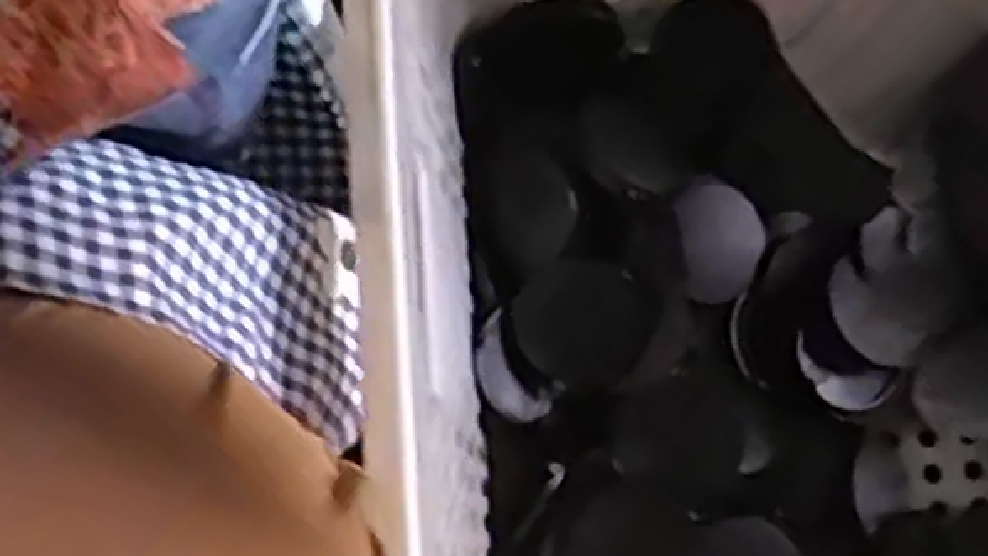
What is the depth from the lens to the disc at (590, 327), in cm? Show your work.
Edges: (508, 319), (655, 320)
Actual span parallel to the image plane ≈ 7.3 cm
Span in the image = sqrt((655 - 508)^2 + (320 - 319)^2) = 147 px
Focal length ≈ 1240 px
Distance = focal length * actual span / span in the image = 1240 * 7.3 / 147 = 61.6 cm
